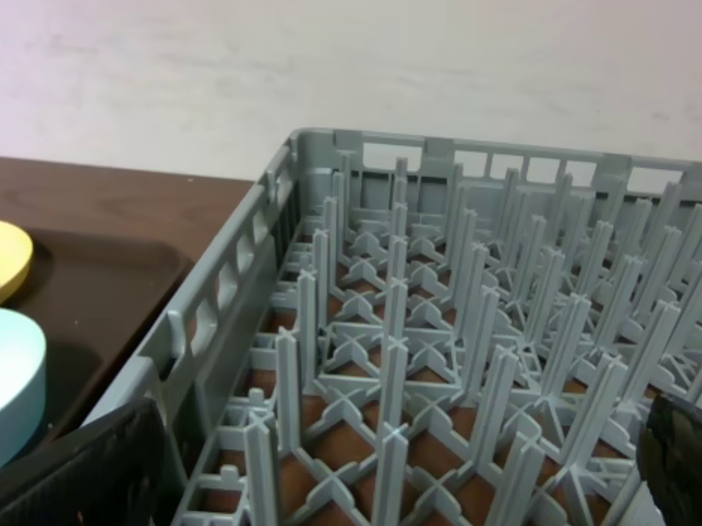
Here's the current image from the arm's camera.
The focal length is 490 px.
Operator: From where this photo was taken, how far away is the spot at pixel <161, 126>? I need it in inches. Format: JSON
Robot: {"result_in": 23.9}
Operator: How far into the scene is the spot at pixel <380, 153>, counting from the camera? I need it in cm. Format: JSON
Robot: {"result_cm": 52.2}
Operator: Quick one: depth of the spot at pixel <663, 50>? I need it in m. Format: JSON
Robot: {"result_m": 0.496}
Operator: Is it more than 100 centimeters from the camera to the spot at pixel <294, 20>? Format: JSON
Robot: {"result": false}
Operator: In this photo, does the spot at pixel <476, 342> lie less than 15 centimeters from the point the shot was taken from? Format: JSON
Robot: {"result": false}
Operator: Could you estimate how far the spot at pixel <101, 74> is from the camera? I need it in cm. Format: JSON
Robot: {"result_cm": 58.4}
